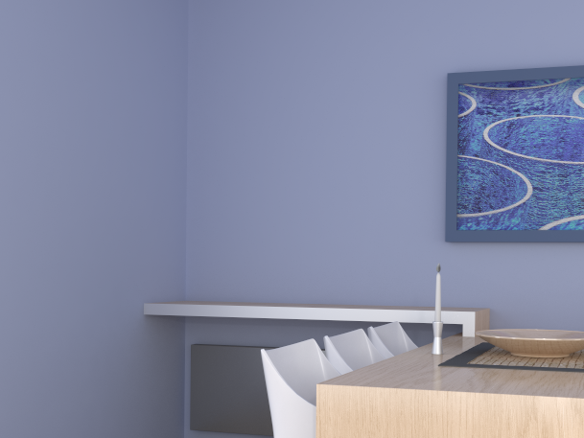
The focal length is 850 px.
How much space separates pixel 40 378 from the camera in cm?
391

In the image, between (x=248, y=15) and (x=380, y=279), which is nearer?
(x=380, y=279)

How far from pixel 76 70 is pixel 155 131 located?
74 centimetres

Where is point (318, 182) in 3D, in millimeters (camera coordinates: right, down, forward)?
(155, -206, 4872)

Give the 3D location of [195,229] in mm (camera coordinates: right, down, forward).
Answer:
(-574, 66, 5148)

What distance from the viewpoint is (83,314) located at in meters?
4.22

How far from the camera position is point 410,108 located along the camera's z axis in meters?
4.69

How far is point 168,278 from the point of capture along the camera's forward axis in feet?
16.3

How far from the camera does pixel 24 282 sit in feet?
12.6

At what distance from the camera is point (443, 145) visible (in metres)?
4.61

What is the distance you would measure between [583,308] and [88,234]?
2527mm

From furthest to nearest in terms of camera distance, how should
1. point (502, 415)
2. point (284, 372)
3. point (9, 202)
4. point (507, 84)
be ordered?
1. point (507, 84)
2. point (9, 202)
3. point (284, 372)
4. point (502, 415)

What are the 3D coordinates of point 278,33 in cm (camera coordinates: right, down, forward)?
(-7, -107, 502)

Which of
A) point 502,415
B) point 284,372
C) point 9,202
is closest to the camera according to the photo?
point 502,415

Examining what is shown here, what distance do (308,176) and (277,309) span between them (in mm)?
870

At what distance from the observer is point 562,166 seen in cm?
430

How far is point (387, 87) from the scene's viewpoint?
187 inches

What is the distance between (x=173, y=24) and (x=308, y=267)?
63.4 inches

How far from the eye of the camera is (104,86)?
4424 millimetres

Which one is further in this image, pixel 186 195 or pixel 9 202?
pixel 186 195

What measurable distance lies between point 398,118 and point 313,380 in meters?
2.17

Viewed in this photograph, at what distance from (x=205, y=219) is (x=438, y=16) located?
70.0 inches
